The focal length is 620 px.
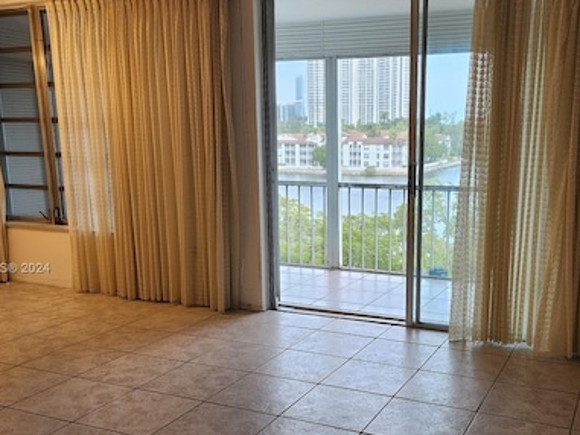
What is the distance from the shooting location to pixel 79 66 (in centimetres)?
508

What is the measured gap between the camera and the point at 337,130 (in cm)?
637

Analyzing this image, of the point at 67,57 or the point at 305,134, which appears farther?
the point at 305,134

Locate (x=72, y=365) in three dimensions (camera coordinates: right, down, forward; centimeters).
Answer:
(-128, 88, 372)

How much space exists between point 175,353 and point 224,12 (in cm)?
235

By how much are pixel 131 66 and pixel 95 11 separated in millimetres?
510

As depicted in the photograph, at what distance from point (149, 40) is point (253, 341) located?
2.34m

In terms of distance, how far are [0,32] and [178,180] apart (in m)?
2.30

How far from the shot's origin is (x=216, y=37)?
452cm

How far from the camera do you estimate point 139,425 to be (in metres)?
2.90

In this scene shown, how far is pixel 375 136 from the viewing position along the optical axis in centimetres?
619

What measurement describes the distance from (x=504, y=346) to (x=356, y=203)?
9.50ft

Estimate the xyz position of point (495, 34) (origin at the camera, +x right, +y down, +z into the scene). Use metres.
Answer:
(1.18, -1.05, 3.56)

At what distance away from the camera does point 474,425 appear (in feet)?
9.01

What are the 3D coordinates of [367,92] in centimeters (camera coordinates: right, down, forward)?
(77, -122, 614)

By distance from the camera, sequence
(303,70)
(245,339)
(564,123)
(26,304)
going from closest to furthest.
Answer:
(564,123)
(245,339)
(26,304)
(303,70)

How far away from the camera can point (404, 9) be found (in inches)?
225

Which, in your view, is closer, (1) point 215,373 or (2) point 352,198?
(1) point 215,373

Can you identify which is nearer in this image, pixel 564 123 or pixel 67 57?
pixel 564 123

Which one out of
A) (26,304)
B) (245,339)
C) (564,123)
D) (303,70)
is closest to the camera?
(564,123)

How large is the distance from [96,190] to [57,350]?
1554mm

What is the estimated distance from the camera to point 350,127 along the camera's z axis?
20.7 feet

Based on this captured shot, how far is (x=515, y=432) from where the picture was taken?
2657 millimetres
